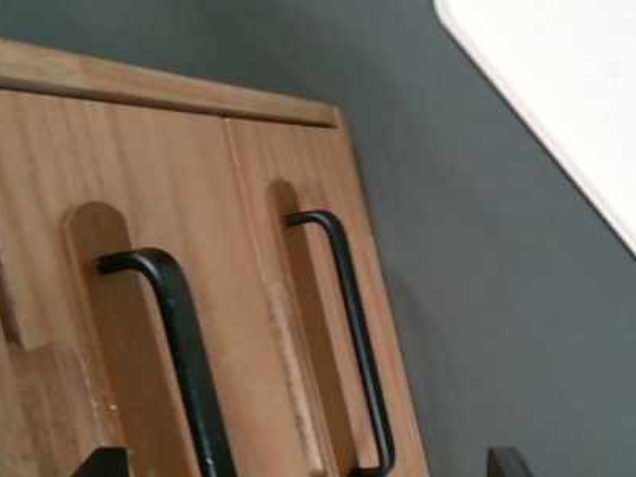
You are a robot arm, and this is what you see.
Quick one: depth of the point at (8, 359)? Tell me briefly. The point at (8, 359) lies at roughly 19.4 centimetres from the camera.
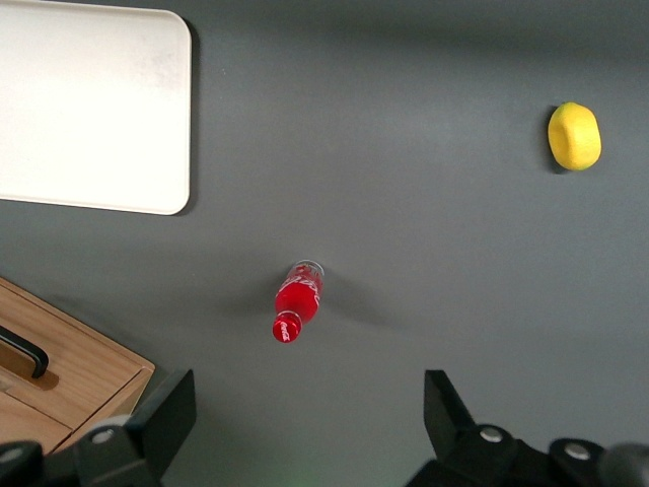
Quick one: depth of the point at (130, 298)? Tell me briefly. The point at (130, 298) lies at roughly 60.7 centimetres from the camera.
